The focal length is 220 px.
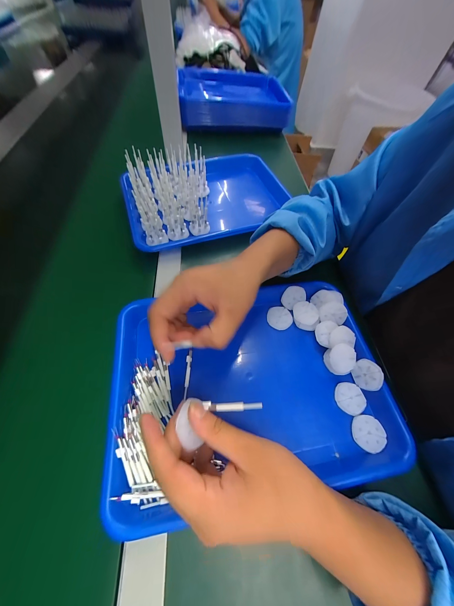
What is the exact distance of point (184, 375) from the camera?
0.918ft

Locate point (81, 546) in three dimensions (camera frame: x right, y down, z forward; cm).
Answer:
(-35.8, 60.2, 53.4)

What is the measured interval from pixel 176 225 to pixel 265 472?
38.4cm

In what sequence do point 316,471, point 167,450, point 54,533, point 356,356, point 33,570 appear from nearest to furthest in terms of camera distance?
1. point 167,450
2. point 316,471
3. point 356,356
4. point 33,570
5. point 54,533

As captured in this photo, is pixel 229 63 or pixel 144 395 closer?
pixel 144 395

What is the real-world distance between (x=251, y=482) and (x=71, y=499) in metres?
0.72

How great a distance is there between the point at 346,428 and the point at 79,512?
74.1 centimetres

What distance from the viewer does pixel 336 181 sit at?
0.32 m

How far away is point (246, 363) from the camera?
12.42 inches

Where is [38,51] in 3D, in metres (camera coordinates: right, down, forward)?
(-1.411, -1.884, 1.618)

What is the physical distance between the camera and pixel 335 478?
0.732 ft

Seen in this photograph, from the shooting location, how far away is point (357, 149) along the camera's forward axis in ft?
6.45

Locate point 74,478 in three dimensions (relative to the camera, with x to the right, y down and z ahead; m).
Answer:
(-0.426, 0.492, 0.605)

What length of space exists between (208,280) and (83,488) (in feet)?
2.54

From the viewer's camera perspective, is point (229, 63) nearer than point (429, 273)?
No

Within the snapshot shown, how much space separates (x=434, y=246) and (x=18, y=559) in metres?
0.92

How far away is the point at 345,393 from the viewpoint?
280 mm

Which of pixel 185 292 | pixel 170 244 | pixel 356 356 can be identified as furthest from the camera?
pixel 170 244

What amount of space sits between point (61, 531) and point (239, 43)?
1.76m

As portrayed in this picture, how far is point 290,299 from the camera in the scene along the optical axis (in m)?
0.34

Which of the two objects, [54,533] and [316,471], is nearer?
[316,471]

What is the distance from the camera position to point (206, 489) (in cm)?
14.9

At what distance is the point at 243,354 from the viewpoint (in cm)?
32.0
